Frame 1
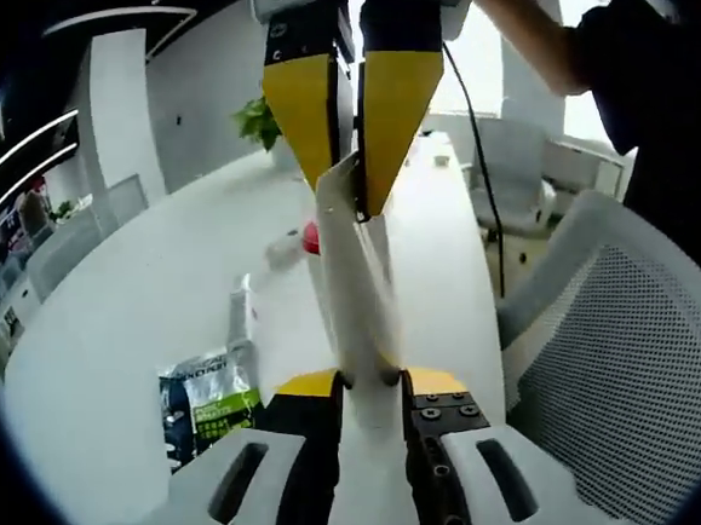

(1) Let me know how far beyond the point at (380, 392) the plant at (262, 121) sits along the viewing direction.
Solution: 63.6cm
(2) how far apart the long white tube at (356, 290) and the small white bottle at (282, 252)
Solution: 29.2cm
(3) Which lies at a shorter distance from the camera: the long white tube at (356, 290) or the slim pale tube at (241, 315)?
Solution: The long white tube
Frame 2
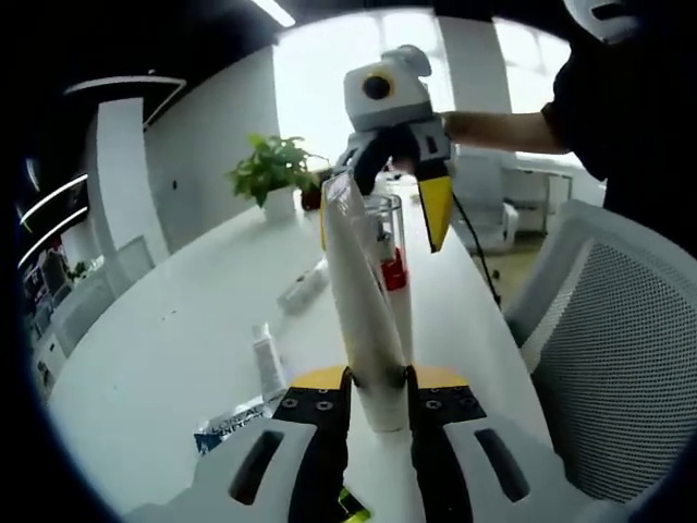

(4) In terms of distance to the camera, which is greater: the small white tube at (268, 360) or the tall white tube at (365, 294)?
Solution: The small white tube
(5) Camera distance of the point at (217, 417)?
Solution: 16.0cm
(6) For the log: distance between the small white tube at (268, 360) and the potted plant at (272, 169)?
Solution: 73.0cm
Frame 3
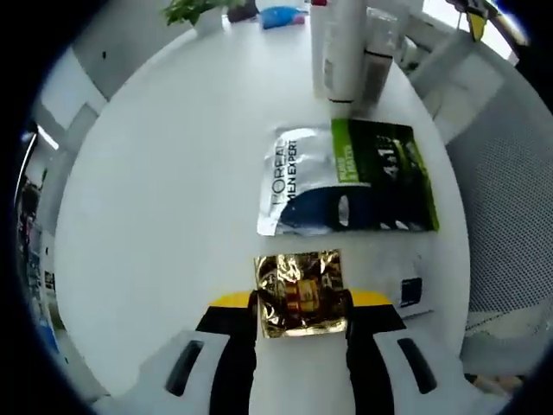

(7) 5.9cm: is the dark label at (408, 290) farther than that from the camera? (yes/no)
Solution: Yes
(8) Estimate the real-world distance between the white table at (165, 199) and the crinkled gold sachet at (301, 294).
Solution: 16.7cm
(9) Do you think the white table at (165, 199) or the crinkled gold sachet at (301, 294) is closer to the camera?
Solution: The crinkled gold sachet
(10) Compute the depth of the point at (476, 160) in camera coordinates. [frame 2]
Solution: 132.8cm
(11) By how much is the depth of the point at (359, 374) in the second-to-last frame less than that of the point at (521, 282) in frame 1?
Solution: 12.9cm
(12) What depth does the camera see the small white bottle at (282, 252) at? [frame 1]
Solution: 35.3cm
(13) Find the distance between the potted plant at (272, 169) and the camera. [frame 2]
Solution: 72.1cm
